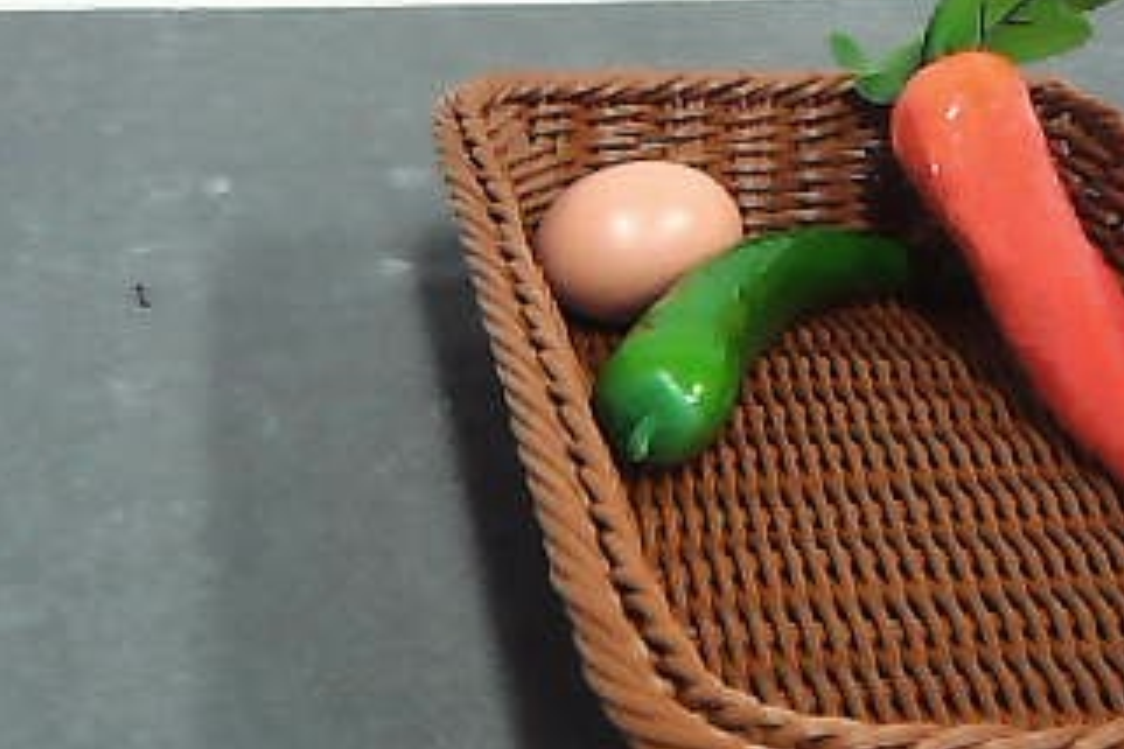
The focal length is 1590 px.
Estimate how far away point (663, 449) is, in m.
0.357
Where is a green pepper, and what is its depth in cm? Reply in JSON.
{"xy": [667, 386], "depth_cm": 35.7}
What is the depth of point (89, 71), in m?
0.639
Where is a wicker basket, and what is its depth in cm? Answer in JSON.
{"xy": [940, 684], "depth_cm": 31.8}
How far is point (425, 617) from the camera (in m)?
0.347
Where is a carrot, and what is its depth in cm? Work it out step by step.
Location: (964, 124)
Endpoints: (989, 306), (1099, 252)
Size in the image = sqrt((1099 - 989)^2 + (306 - 252)^2) = 123 px
True size: about 3.0 cm
Depth = focal length * true size / size in the image = 1590 * 3.0 / 123 = 38.8 cm
